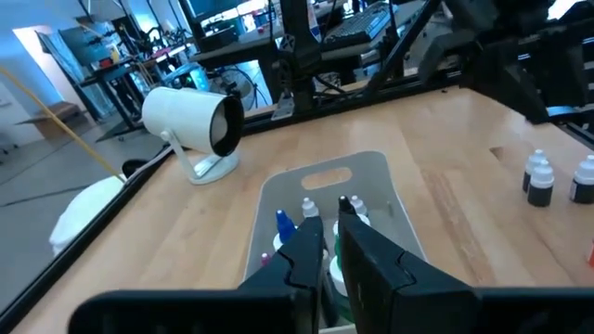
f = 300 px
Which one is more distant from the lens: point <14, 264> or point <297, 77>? Point <14, 264>
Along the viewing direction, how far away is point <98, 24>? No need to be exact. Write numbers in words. Four hundred two centimetres
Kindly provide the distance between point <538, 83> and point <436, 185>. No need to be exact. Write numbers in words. Fifteen centimetres
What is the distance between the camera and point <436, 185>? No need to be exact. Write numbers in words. Thirty-eight centimetres
